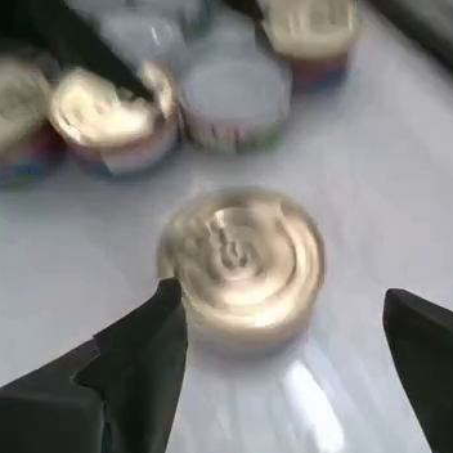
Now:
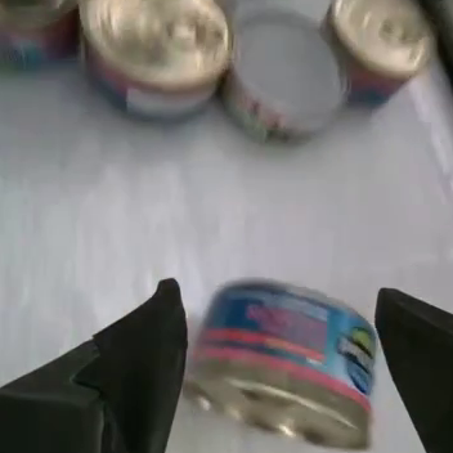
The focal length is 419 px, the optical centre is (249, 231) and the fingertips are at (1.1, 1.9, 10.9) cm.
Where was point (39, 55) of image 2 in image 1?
[36, 163]
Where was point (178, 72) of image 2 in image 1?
[135, 127]
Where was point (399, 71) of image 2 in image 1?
[338, 45]
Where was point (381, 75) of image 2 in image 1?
[323, 58]
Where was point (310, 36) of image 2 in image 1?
[247, 57]
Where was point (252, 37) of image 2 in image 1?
[195, 79]
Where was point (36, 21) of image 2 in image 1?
[16, 134]
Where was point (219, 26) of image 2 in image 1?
[160, 81]
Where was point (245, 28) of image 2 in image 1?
[187, 75]
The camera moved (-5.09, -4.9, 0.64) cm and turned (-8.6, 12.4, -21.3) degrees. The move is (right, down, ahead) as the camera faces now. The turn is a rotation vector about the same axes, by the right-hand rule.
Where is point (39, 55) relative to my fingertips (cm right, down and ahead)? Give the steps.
In image 1: (36, 163)
Lens distortion: small
Corrected for the turn = (36, 163) rotated by (8.6, -12.4, 21.3) degrees = (-46, -26)
Parallax in x = -46 − 39 = -85 px
Pixels from centre = -46 − 249 = -295 px
Depth = (focal length × move right − pixels from centre × move ahead) ÷ parallax = (419 × (-5.09) − (-295) × 0.64) ÷ (-85) = (-2132.71 − (-188.8)) ÷ (-85) = -1943.91 ÷ (-85) = 22.9 cm
Right of the camera ≈ -11.7 cm
Down from the camera ≈ -9.7 cm
From the fingertips = (right, down, depth) − fingertips = (-11.7, -9.7, 22.9) − (1.1, 1.9, 10.9) = (-12.8, -11.6, 12.0) cm
If I closed now, would that point be between the fingertips? no
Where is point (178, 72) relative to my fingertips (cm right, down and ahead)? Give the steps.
In image 1: (135, 127)
Lens distortion: small
Corrected for the turn = (135, 127) rotated by (8.6, -12.4, 21.3) degrees = (88, -11)
Parallax in x = 88 − 178 = -90 px
Pixels from centre = 88 − 249 = -161 px
Depth = (focal length × move right − pixels from centre × move ahead) ÷ parallax = (419 × (-5.09) − (-161) × 0.64) ÷ (-90) = (-2132.71 − (-103.04)) ÷ (-90) = -2029.67 ÷ (-90) = 22.6 cm
Right of the camera = (x − centre x) × depth ÷ focal length = (178 − 249) × 22.6 ÷ 419 = -3.8 cm
Down from the camera = (y − centre y) × depth ÷ focal length = (72 − 231) × 22.6 ÷ 419 = -8.6 cm
From the fingertips = (right, down, depth) − fingertips = (-3.8, -8.6, 22.6) − (1.1, 1.9, 10.9) = (-4.9, -10.5, 11.7) cm
If I closed now, would that point be between the fingertips? no
